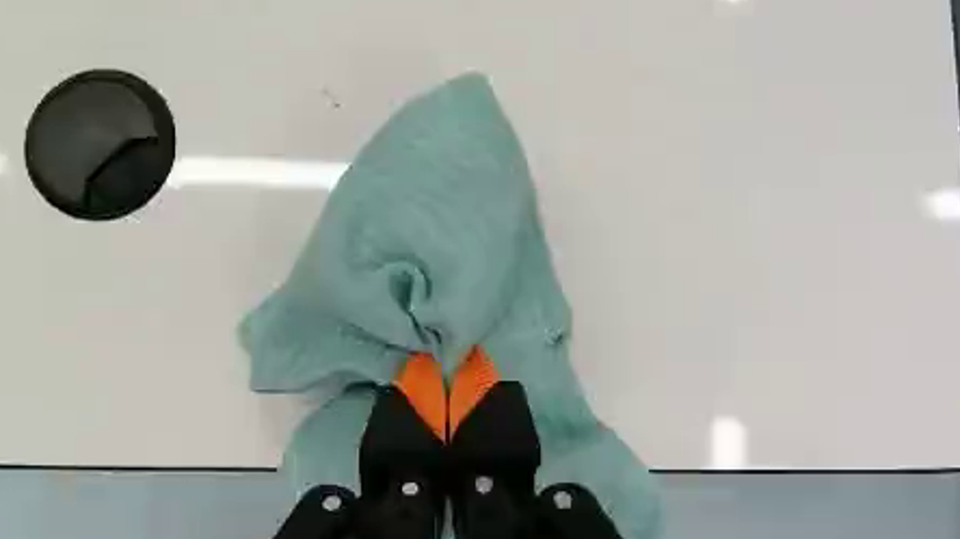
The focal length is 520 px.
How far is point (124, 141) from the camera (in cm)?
30.5
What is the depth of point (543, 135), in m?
0.303
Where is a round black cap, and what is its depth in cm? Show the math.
Location: (100, 143)
Edge pixels: (24, 145), (174, 145)
Apparent span = 174 − 24 = 150 px
Actual span ≈ 9.0 cm
Distance = focal length × actual span / apparent span = 520 × 9.0 / 150 = 31.2 cm
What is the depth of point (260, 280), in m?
0.303
